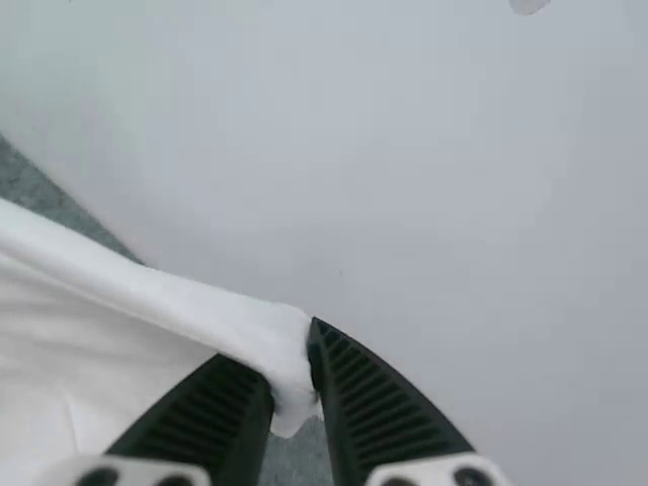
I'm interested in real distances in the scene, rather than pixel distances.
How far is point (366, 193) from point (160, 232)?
181 mm

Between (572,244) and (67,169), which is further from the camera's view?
(67,169)

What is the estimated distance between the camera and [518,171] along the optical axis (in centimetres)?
33.6

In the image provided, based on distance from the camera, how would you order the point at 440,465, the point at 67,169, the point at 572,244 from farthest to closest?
the point at 67,169, the point at 572,244, the point at 440,465

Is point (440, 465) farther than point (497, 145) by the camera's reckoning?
No

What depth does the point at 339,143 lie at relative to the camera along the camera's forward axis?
34.7 centimetres

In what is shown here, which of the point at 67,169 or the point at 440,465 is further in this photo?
the point at 67,169

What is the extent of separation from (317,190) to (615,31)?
24.2 centimetres

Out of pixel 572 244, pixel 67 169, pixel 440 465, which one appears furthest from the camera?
pixel 67 169

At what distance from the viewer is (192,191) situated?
37.1cm

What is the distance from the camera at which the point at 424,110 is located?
341 millimetres

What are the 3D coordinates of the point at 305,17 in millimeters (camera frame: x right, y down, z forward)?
(-21, -166, 337)

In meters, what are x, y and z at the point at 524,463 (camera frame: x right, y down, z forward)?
(0.160, 0.184, 0.384)

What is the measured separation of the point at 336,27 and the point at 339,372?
299 mm

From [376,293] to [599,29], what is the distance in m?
0.252

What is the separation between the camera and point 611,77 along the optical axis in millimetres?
329

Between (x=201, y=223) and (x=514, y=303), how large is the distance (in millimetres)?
258

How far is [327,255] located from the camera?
0.366 metres

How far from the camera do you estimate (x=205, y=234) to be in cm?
38.4

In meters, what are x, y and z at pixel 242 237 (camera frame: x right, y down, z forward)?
(-0.076, -0.005, 0.377)

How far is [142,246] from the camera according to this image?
1.298ft

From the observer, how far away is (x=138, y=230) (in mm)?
394

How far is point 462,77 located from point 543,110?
63 millimetres
